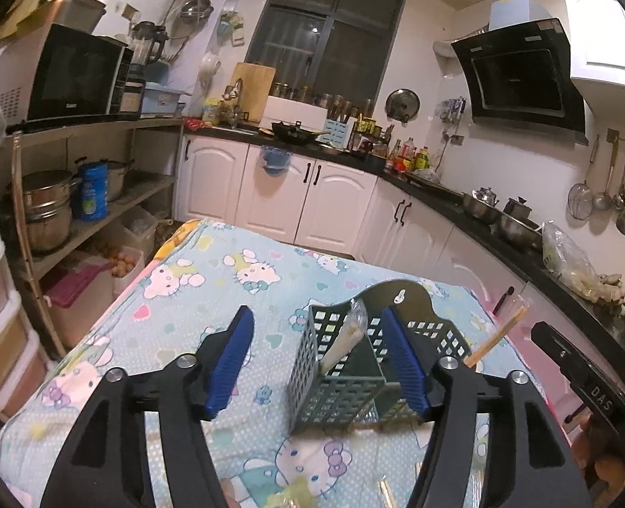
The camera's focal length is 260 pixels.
[request] Please report the distance between the lens and the cartoon-cat tablecloth located at (233, 284). Answer in a sentence.
[reply] It's 42.6 cm away.
[request] Tell me which of the open shelf located at (113, 213) and the dark green slotted basket located at (338, 393) is more distant from the lens. Answer in a sentence.
[reply] My answer is the open shelf.
[request] What's the distance to the spot at (447, 46) from the camera position? Answer in a sentence.
[reply] That's 147.0 cm.
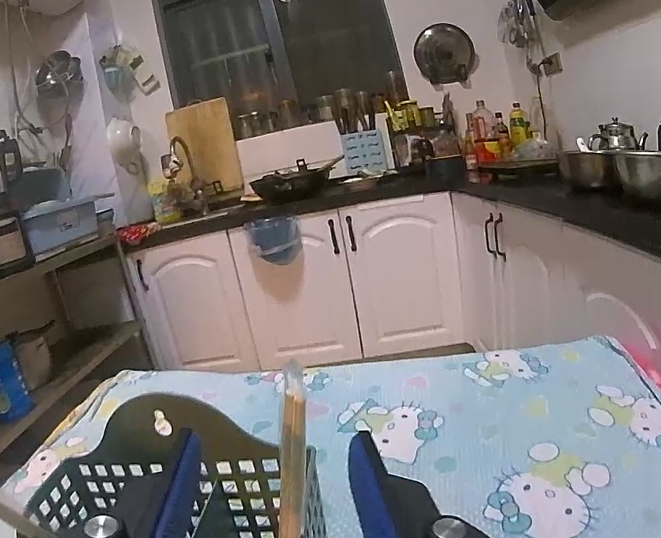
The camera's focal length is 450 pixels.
[request] Please report the distance between the lens and the spot at (543, 85). Answer in a sentence.
[reply] It's 164.5 cm away.
[request] Tell me which of the spot at (127, 418) and the spot at (414, 99) is more distant from the lens. Answer in a sentence.
[reply] My answer is the spot at (414, 99).
[request] What's the distance to the spot at (72, 375) from the camera position? Answer in a sentence.
[reply] That's 115.2 cm.
